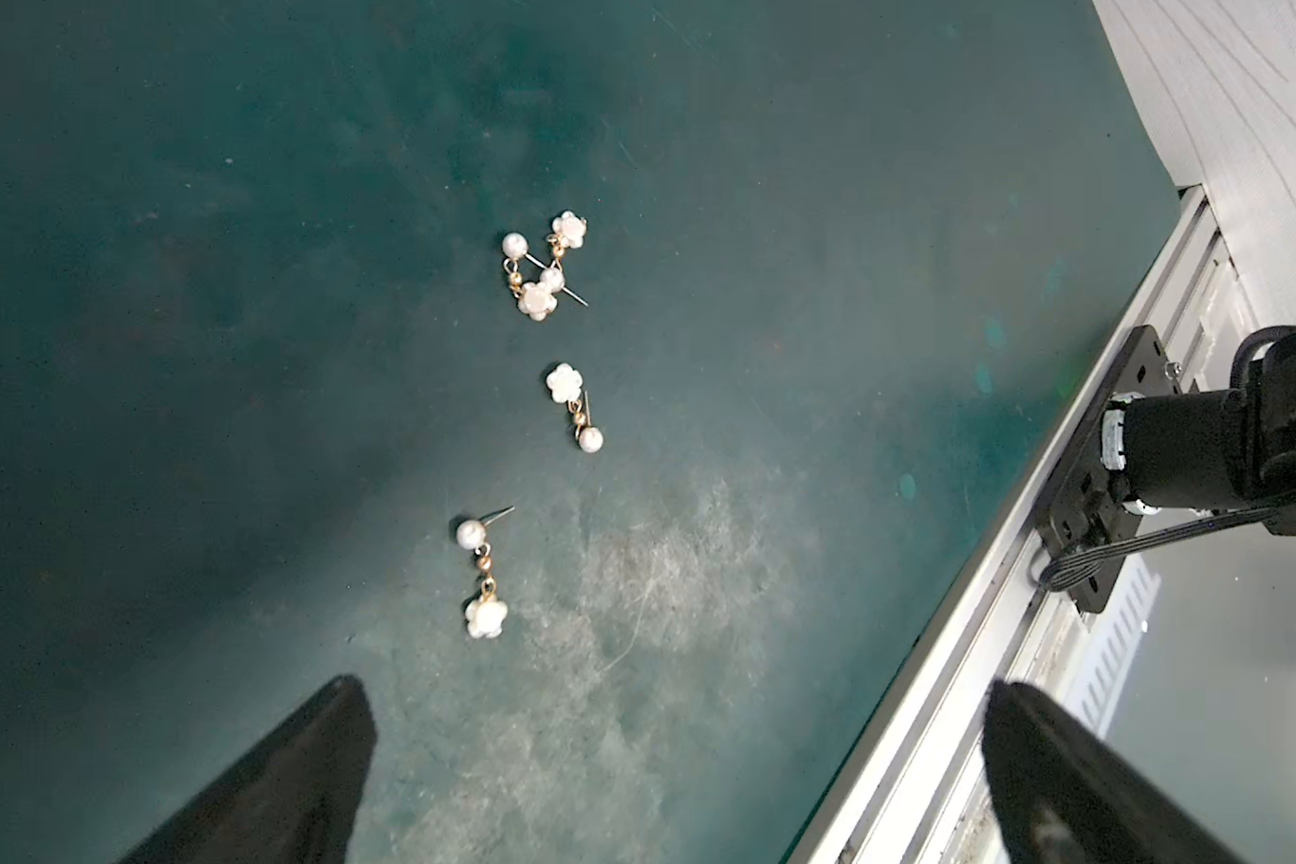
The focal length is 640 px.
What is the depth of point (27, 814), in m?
0.134
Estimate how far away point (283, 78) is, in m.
0.180
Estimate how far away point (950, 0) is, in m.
0.382
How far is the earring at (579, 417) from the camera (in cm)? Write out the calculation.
True size: about 3.0 cm
Edges: (558, 366), (594, 452)
Size in the image = sqrt((594 - 558)^2 + (452 - 366)^2) = 93 px
Distance = focal length * true size / size in the image = 640 * 3.0 / 93 = 20.6 cm
